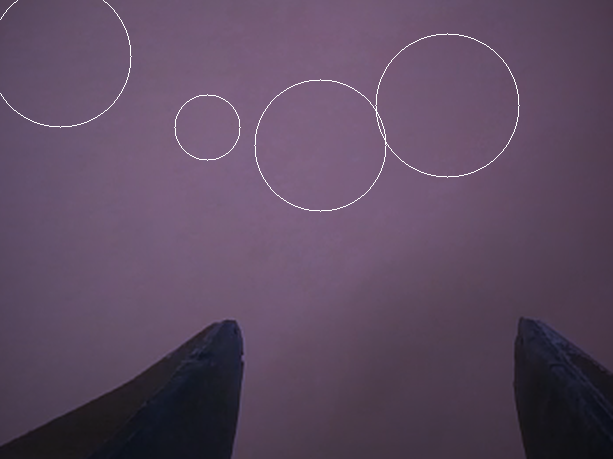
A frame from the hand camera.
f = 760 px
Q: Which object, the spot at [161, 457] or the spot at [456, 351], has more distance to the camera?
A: The spot at [456, 351]
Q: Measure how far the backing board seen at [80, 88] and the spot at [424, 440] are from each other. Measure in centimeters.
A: 14.6 centimetres
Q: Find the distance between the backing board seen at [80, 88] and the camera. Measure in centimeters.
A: 22.1 centimetres
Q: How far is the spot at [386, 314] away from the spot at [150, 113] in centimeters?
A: 9.2 centimetres
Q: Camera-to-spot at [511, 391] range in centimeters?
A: 24.0 centimetres
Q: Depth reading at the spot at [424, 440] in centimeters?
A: 23.6 centimetres
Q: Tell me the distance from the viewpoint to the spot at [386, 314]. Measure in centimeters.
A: 23.4 centimetres
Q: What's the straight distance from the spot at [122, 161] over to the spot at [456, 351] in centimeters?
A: 11.6 centimetres
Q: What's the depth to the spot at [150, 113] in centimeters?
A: 22.4 centimetres
